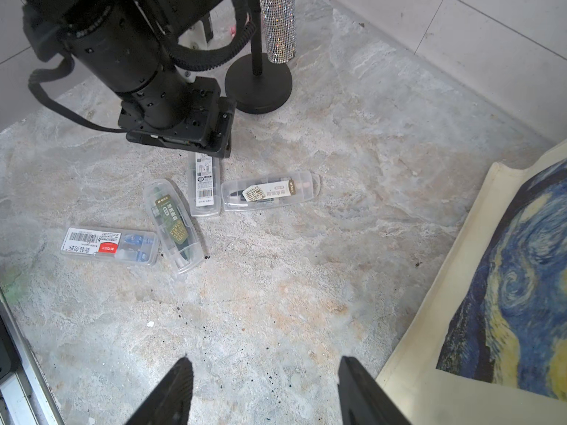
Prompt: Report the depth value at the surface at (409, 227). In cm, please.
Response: 34.9

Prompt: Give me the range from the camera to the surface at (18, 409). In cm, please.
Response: 25.1

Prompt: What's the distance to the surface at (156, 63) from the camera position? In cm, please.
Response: 20.7

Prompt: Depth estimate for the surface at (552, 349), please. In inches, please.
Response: 5.9

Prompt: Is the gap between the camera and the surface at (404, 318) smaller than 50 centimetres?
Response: yes

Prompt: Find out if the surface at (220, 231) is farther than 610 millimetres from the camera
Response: no

